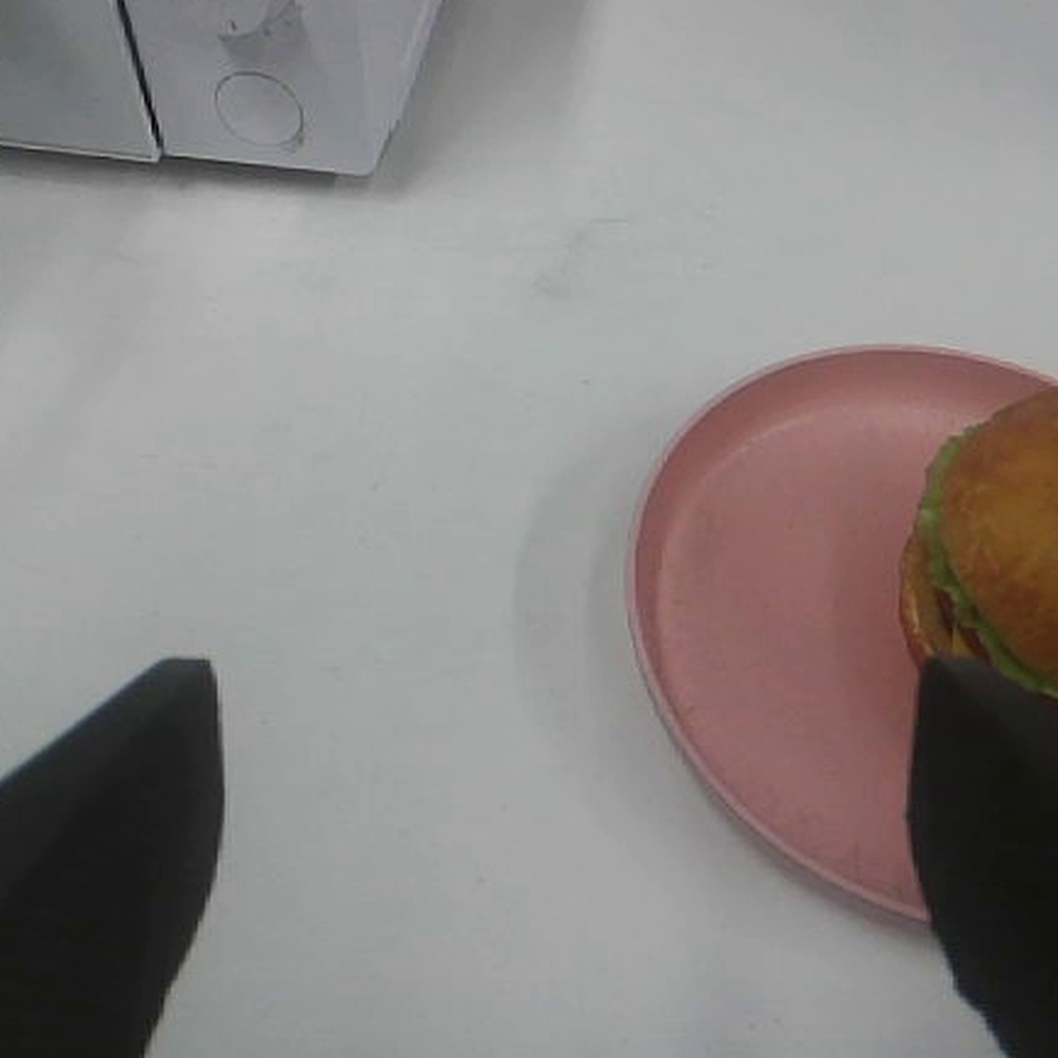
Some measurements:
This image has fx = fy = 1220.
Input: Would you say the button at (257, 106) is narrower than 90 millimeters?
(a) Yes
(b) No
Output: (a) Yes
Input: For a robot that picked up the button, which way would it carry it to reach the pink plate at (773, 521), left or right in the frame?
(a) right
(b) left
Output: (a) right
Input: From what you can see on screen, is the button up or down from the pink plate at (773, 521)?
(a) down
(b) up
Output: (b) up
